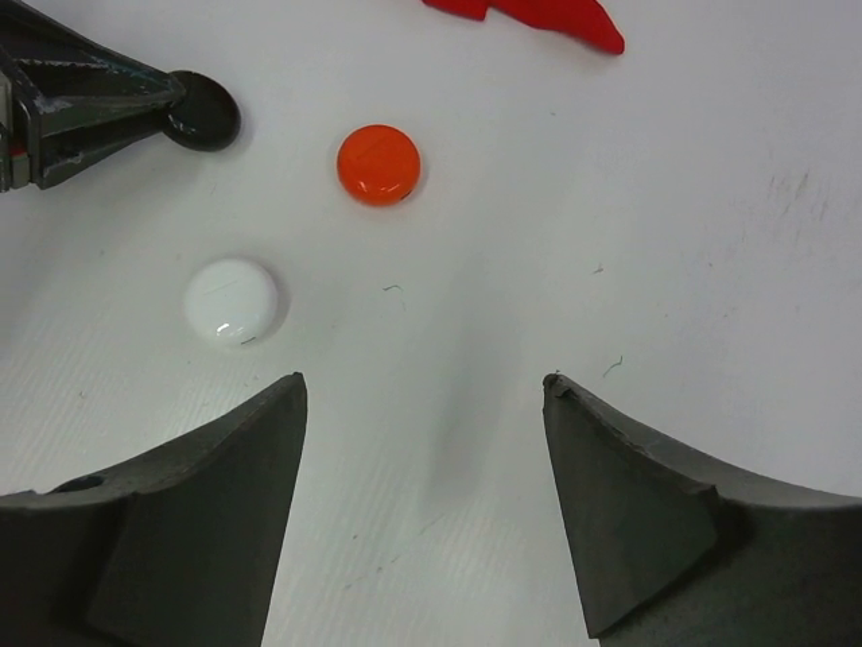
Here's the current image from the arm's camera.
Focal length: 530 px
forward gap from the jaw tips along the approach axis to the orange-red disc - 183 millimetres.
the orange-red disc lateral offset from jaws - 27 millimetres to the left.
